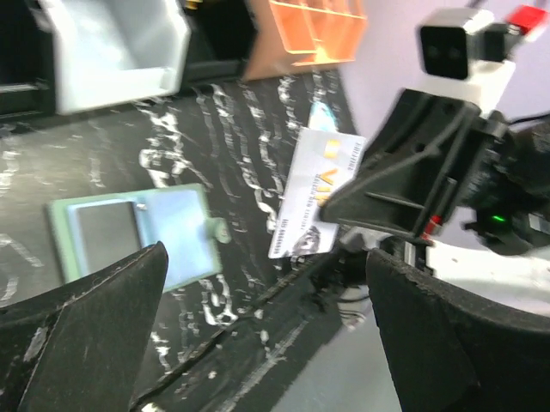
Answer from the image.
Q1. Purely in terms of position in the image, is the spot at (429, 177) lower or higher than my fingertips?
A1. Higher.

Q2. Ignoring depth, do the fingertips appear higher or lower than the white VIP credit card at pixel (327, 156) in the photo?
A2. Lower.

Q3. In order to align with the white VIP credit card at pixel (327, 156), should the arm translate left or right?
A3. Right.

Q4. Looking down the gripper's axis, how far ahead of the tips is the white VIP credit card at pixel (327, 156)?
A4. 71 millimeters.

